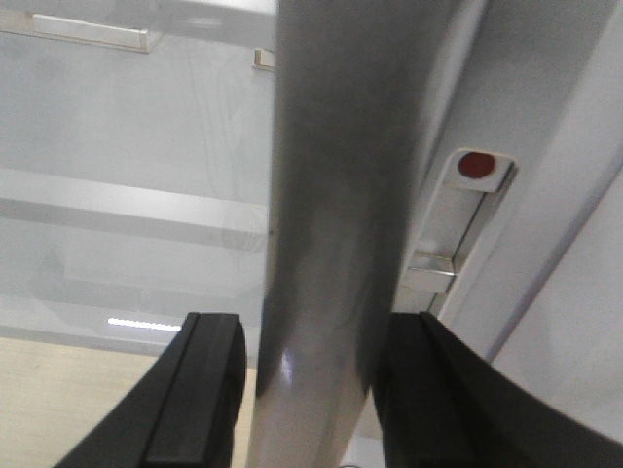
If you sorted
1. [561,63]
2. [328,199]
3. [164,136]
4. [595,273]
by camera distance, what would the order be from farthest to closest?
[164,136], [595,273], [561,63], [328,199]

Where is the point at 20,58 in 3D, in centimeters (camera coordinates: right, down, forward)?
(-11.7, -6.4, 19.6)

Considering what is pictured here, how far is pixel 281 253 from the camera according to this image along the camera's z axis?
6.9 centimetres

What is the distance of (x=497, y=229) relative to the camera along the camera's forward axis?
199 mm

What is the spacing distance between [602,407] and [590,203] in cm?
8.0

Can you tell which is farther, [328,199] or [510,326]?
[510,326]

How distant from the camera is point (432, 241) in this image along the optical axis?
210 mm

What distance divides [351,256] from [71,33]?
0.169 meters

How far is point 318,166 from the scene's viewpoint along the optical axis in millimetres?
59

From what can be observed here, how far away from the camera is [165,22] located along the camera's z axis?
17.6cm

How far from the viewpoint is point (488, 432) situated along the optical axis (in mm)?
66

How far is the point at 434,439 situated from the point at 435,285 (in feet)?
0.503

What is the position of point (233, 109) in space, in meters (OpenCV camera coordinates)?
(-0.034, -0.046, 0.208)

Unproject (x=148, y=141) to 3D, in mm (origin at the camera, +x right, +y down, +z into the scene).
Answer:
(-72, -33, 215)

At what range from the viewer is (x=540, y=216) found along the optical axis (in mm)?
193

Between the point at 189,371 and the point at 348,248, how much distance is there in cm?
3.6

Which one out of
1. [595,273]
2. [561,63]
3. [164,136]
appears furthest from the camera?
[164,136]

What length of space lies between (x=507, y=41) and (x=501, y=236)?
0.081 metres

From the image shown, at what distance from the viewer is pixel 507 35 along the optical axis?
0.498 feet

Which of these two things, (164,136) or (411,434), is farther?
(164,136)

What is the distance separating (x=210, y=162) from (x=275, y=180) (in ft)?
0.533

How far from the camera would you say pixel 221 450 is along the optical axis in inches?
2.90

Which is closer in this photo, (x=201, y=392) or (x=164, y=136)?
(x=201, y=392)
